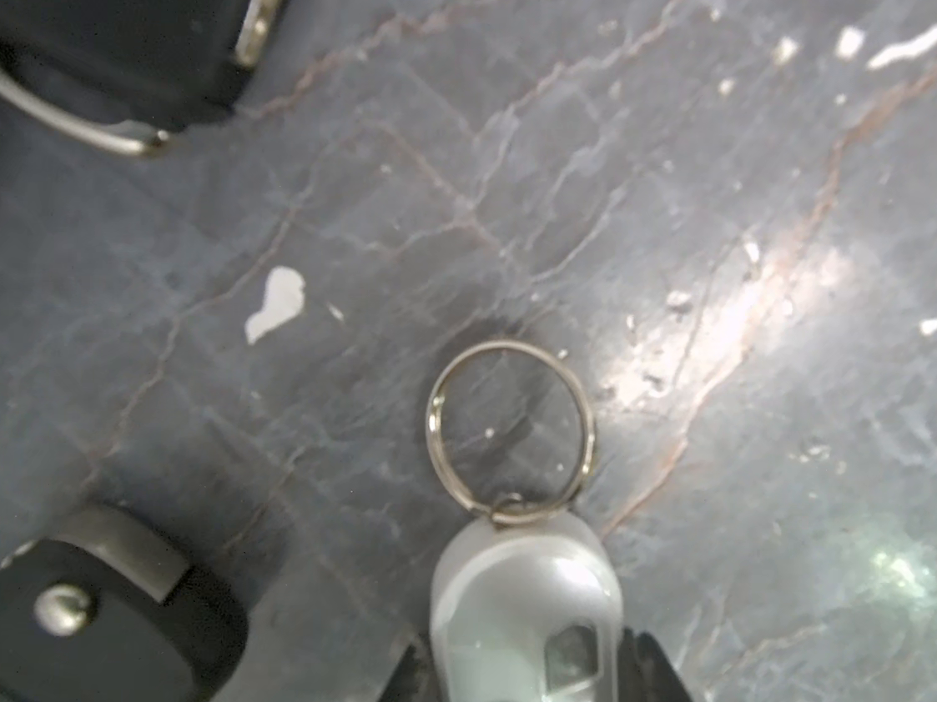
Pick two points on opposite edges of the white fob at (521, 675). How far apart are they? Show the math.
Physical size: about 2.7 cm
Edge pixels: (442, 683), (616, 666)
Size in the image = sqrt((616 - 442)^2 + (683 - 666)^2) = 175 px
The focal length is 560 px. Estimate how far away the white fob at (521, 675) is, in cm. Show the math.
Distance = focal length * physical size / size in the image = 560 * 2.7 / 175 = 8.6 cm
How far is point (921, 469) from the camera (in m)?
0.101
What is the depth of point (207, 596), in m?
0.082
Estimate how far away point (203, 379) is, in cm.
8.1
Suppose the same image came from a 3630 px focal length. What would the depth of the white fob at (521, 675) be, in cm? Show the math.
Distance = focal length * physical size / size in the image = 3630 * 2.7 / 175 = 56.0 cm
